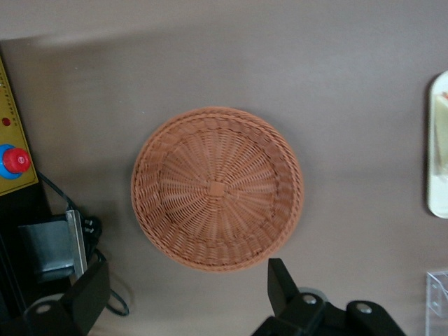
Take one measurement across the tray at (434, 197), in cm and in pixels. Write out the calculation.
Physical span ~ 25.1 cm
Edges: (437, 77), (437, 216)
Span in pixels = 216 - 77 = 139 px
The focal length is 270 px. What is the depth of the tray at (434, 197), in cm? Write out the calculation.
Distance = focal length * physical span / span in pixels = 270 * 25.1 / 139 = 48.8 cm
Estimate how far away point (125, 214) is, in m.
0.53
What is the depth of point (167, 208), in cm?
51.1
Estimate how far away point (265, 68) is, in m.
0.46
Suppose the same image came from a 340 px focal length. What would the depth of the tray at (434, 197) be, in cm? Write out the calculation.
Distance = focal length * physical span / span in pixels = 340 * 25.1 / 139 = 61.4 cm
